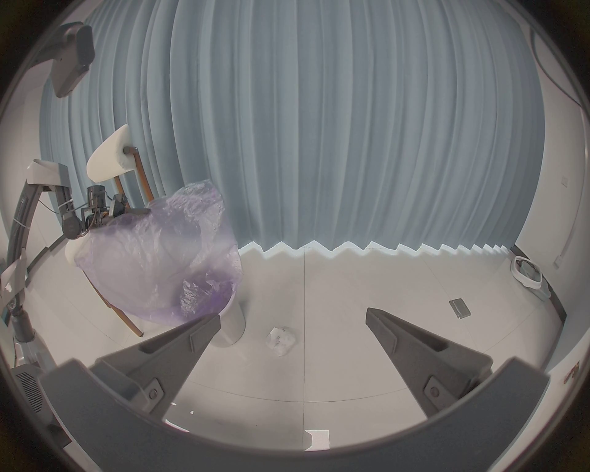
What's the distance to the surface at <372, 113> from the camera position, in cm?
Around 52.6 cm
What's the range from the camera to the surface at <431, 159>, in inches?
Around 22.4 in
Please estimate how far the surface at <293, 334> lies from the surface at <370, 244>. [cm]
Around 70.3 cm
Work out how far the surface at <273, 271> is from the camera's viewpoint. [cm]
Around 79.4 cm
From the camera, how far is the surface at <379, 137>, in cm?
Around 57.2 cm
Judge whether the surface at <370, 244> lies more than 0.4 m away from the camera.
Yep
